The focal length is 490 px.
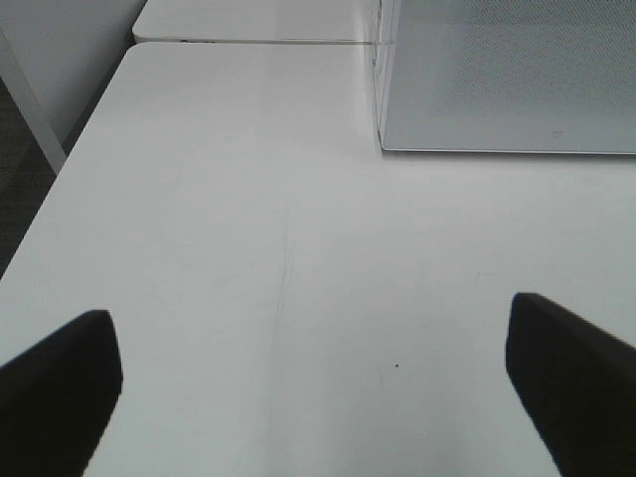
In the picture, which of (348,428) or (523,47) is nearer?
(348,428)

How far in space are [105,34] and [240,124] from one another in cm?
27.1

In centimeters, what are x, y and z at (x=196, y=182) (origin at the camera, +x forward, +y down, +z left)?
(52.7, -3.7, 12.9)

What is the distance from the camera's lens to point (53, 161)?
2.092 feet

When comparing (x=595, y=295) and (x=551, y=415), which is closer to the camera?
(x=551, y=415)

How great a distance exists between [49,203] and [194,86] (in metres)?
0.238

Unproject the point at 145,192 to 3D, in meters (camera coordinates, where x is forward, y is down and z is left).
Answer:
(0.517, -0.026, 0.179)

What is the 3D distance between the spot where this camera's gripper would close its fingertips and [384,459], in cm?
26.1

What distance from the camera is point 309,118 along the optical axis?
600 millimetres

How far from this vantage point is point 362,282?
43.8 centimetres

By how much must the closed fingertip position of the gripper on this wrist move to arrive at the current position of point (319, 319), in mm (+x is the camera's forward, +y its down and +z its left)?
(293, 55, -3)

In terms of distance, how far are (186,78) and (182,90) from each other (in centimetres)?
3.0

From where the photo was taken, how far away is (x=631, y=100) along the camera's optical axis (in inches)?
18.86

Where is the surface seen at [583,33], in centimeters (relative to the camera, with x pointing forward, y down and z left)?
(43.2, -16.0, -23.3)

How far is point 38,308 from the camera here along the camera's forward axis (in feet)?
1.389

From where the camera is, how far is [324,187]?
520 millimetres

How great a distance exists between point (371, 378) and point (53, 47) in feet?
1.729

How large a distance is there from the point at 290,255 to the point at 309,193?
3.33 inches

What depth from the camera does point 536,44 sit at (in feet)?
1.448

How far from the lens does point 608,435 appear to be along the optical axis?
0.281ft

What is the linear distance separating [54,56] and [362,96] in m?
0.377

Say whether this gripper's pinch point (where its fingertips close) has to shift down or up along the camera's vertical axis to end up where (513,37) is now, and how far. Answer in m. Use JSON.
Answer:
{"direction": "up", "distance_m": 0.191}

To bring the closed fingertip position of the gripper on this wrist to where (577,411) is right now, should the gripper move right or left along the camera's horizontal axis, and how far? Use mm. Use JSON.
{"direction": "right", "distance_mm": 50}

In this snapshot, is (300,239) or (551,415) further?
(300,239)

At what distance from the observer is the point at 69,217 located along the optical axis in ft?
1.622

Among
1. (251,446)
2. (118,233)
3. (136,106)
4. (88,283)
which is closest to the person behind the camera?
(251,446)

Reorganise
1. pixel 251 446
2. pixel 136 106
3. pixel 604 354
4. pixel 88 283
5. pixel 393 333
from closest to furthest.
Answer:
pixel 604 354 < pixel 251 446 < pixel 393 333 < pixel 88 283 < pixel 136 106
